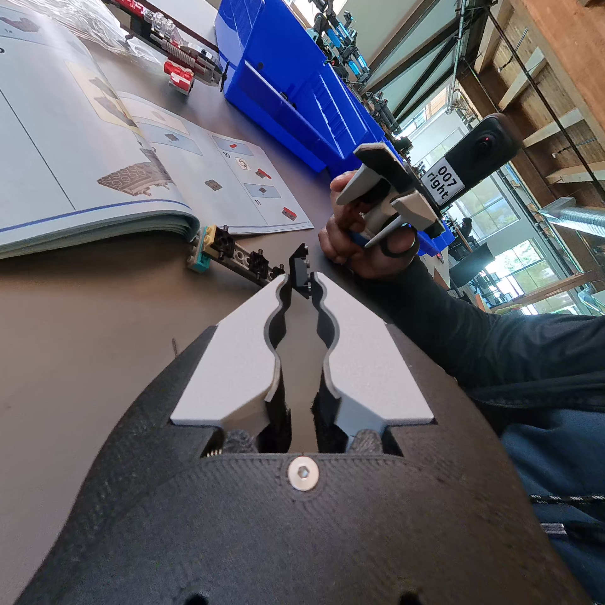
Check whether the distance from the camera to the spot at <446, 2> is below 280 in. yep
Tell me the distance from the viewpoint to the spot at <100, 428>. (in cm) Roughly 10.3 cm.
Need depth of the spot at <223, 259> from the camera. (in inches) The depth is 6.7 in.
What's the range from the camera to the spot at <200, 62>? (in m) Approximately 0.253 m.
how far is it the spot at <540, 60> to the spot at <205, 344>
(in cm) roughly 658.8 cm
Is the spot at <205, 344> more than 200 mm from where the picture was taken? nope
